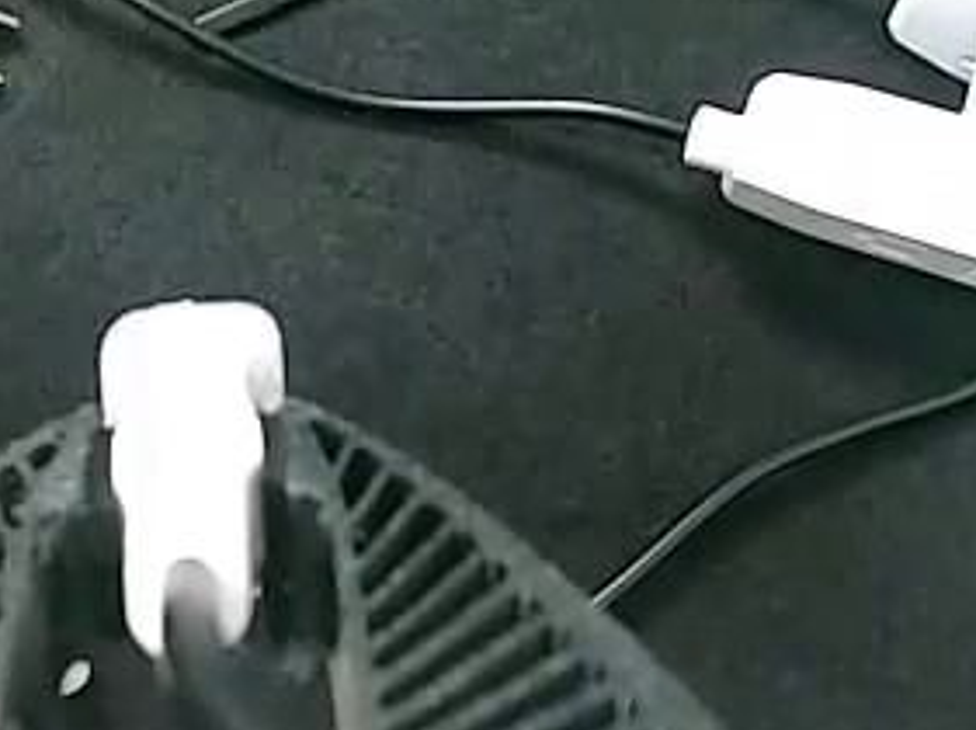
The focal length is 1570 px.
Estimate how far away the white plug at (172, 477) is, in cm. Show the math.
Physical size: about 1.2 cm
Endpoints: (111, 482), (264, 470)
Size in pixels = sqrt((264 - 111)^2 + (482 - 470)^2) = 153 px
Distance from the camera = focal length * physical size / size in pixels = 1570 * 1.2 / 153 = 12.3 cm
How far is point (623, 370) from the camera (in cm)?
25.3
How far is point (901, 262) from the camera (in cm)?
26.3
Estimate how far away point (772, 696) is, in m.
0.229
